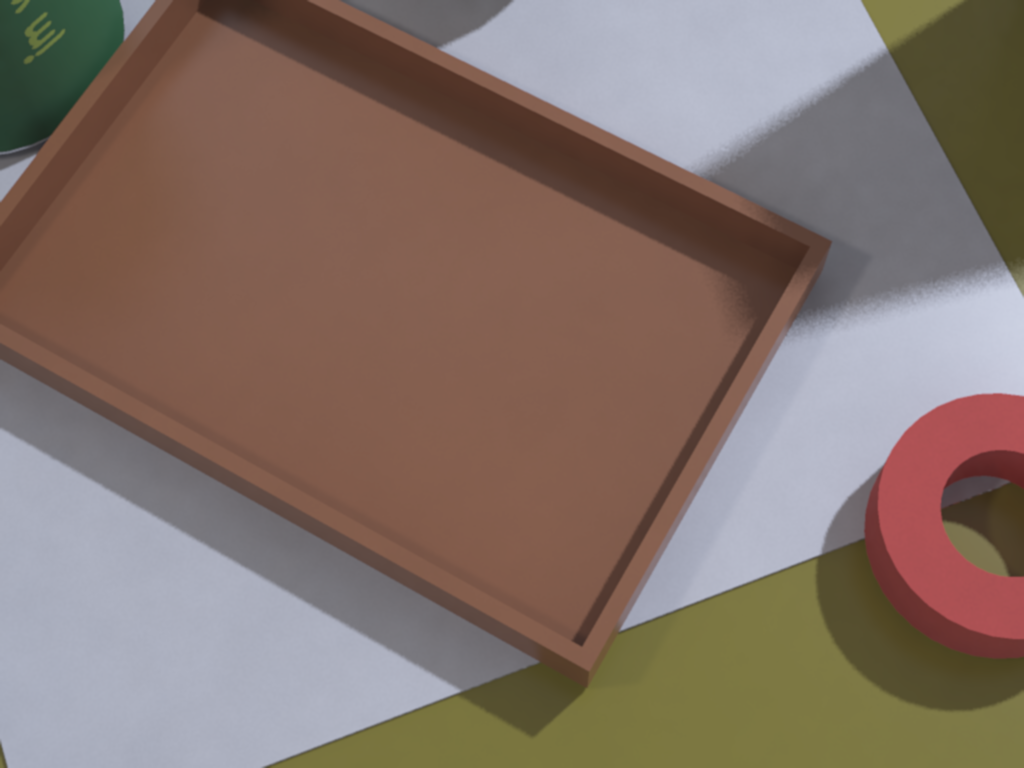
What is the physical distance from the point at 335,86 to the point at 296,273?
0.058m

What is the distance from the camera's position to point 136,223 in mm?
474

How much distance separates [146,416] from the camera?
437 millimetres

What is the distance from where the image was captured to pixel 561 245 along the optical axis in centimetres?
47.0

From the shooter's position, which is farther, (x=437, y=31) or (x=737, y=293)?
(x=437, y=31)

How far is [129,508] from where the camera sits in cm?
44.7

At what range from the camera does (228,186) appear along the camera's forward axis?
47.8 centimetres

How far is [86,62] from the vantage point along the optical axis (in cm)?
47.2

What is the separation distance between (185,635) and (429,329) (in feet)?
0.326

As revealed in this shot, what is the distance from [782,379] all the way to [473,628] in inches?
4.05

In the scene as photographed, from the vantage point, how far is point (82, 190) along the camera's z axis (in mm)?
478

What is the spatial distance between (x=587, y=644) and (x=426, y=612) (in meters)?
0.044

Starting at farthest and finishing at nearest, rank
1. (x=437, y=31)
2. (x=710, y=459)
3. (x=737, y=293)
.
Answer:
(x=437, y=31) → (x=737, y=293) → (x=710, y=459)

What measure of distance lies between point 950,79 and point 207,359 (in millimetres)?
218

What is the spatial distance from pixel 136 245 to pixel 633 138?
137 millimetres

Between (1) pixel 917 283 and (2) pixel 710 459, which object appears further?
(1) pixel 917 283

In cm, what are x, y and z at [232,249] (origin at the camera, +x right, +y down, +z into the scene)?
(-7.4, -3.6, 47.1)

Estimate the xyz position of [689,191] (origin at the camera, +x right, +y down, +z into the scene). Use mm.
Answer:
(46, -50, 462)

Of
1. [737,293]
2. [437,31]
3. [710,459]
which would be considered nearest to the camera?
[710,459]

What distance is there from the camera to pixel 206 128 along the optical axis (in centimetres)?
48.5

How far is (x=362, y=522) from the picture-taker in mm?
441

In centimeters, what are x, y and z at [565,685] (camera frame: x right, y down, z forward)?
(1.3, 7.3, 42.9)
